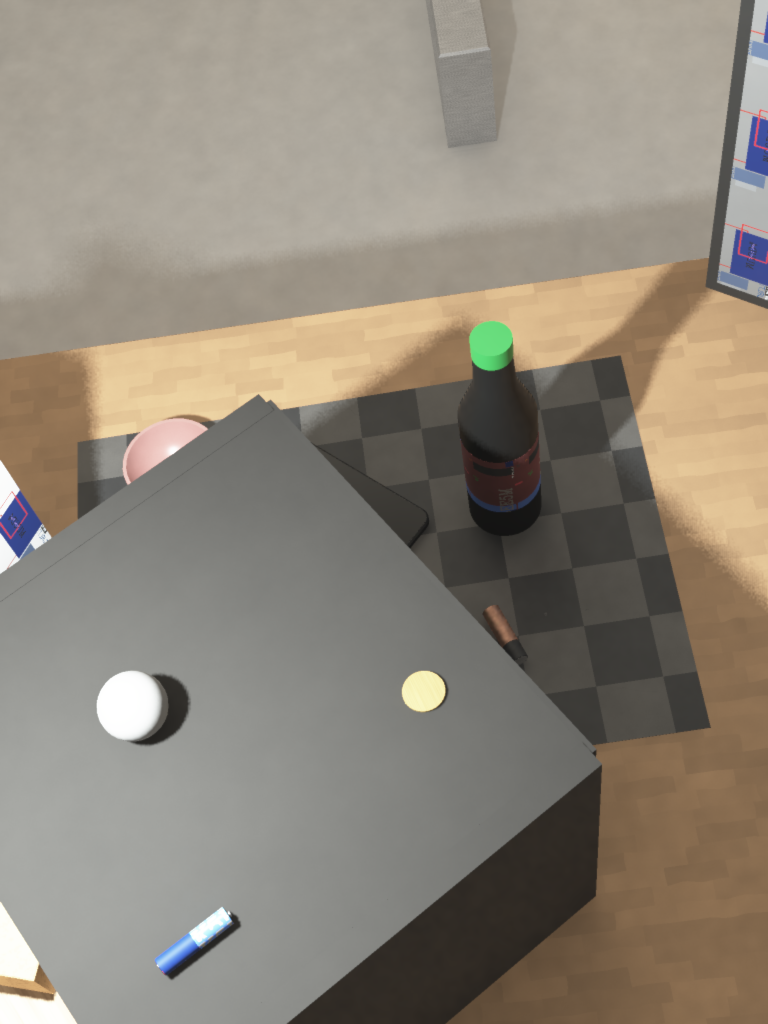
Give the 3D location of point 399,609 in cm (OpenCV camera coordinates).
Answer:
(0.9, 5.7, 84.4)

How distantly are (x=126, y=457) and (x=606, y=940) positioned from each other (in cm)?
55.5

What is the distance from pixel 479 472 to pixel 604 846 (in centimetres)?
29.2

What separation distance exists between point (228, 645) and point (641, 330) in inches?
22.62

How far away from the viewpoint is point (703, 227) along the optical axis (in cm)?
241.4

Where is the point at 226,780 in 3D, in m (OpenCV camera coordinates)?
(-0.088, 0.151, 0.804)

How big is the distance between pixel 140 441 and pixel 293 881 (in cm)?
55.4

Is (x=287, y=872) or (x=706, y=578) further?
(x=706, y=578)

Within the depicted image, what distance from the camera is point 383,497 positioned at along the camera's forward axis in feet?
3.92

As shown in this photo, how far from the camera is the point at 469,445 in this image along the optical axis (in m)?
1.07

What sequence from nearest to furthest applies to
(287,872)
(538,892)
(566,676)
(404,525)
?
1. (287,872)
2. (538,892)
3. (566,676)
4. (404,525)

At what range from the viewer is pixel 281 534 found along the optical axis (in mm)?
878

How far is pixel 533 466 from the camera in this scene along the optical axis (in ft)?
3.62

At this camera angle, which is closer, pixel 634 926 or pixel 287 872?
pixel 287 872

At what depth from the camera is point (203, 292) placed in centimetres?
247.0

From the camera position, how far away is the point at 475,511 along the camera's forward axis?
3.814 ft

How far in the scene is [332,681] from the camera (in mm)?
826
